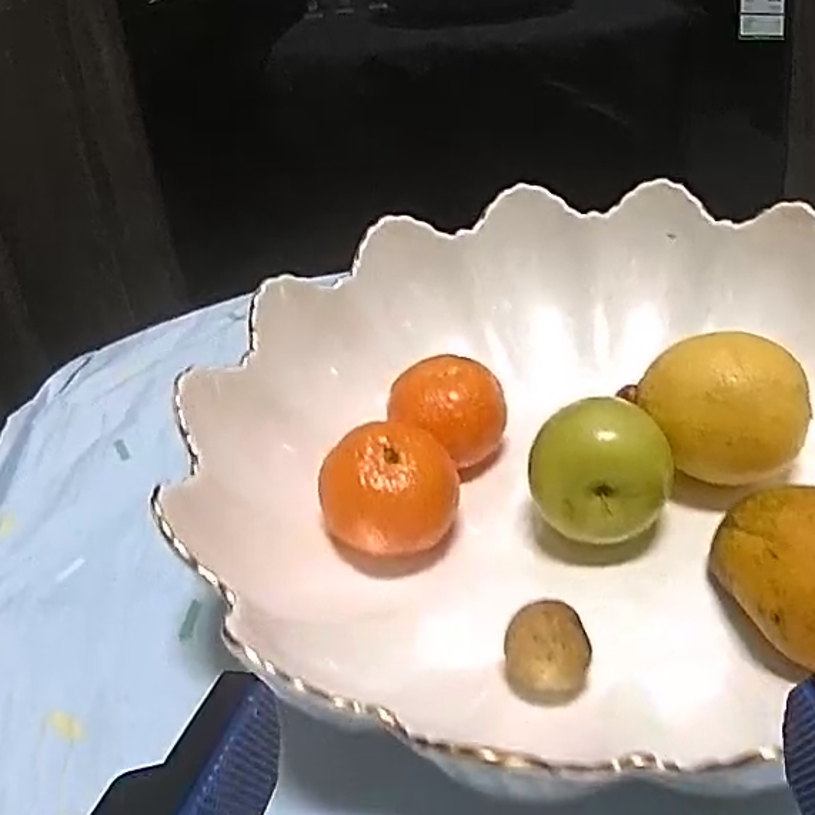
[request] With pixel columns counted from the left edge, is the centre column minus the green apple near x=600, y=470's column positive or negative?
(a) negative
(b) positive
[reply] a
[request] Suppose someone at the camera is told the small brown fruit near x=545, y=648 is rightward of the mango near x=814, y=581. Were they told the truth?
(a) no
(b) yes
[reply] a
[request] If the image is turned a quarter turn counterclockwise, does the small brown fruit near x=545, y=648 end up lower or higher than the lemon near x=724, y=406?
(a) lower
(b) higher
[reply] a
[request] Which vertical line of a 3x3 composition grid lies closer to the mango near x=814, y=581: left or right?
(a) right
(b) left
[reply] a
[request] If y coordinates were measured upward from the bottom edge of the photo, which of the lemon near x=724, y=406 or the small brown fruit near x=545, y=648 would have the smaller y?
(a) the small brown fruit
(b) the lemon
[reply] a
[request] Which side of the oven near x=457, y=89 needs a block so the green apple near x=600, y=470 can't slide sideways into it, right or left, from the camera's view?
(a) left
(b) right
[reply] b
